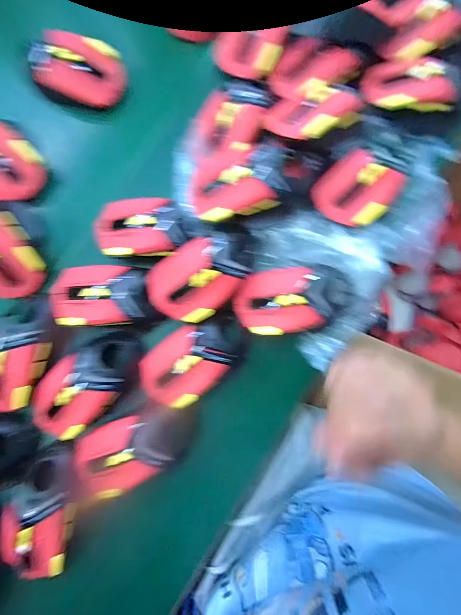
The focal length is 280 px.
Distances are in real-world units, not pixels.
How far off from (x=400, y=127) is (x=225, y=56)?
8.38 inches

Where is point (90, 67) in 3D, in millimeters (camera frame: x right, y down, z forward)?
(-154, -263, 302)

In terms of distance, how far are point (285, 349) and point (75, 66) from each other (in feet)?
1.26

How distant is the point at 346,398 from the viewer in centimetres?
20.5

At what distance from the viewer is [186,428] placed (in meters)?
0.29

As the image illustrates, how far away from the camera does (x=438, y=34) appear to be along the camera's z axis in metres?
0.30

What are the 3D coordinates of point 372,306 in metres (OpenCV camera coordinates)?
(0.152, -0.001, 0.296)

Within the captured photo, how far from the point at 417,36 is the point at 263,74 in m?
0.18

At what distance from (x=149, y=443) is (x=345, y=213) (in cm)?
30.0

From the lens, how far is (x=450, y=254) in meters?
0.58

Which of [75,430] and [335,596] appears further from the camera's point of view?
[75,430]

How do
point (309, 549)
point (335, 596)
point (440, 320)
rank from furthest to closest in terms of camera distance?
point (440, 320), point (309, 549), point (335, 596)

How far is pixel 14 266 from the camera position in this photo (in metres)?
0.28

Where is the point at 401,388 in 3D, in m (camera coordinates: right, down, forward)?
(0.123, 0.058, 0.198)

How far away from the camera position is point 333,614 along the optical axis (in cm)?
19.2

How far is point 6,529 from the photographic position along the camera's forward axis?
0.839 ft

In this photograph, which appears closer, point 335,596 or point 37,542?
point 335,596

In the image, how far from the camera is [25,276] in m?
0.28

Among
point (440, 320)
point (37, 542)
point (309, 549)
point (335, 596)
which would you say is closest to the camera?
point (335, 596)

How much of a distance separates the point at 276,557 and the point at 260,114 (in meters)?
0.46

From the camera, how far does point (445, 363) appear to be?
531mm

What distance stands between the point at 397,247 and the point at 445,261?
16.22 inches

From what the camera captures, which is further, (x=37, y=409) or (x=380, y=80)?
(x=380, y=80)
